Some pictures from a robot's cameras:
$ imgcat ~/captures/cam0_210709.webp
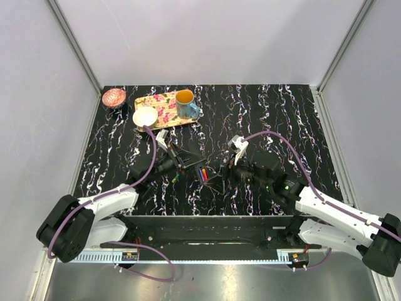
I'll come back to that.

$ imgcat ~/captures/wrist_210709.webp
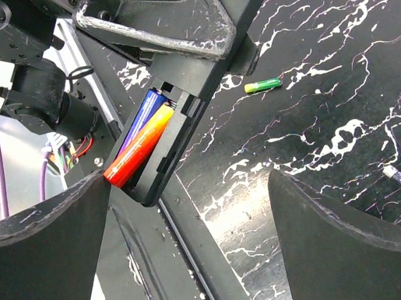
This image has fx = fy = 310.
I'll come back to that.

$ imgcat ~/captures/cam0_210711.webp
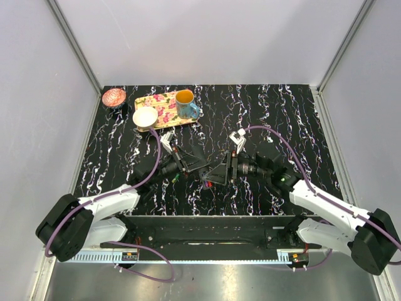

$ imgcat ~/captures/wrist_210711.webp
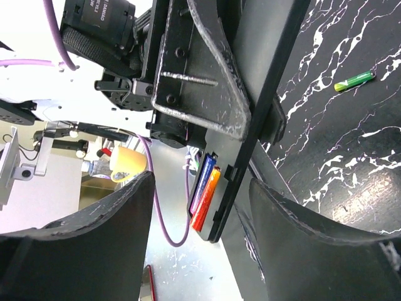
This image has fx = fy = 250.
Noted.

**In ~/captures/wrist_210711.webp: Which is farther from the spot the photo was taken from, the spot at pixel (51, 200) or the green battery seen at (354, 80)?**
the spot at pixel (51, 200)

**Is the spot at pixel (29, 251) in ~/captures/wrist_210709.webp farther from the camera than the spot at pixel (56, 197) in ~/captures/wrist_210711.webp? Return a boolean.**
false

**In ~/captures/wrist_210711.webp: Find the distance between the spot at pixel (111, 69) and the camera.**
22.7 cm

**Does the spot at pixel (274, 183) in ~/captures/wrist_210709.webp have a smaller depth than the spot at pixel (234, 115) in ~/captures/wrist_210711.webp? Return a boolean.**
false

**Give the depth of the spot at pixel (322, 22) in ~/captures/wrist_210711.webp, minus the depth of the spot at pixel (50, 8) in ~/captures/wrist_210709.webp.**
14.3 cm

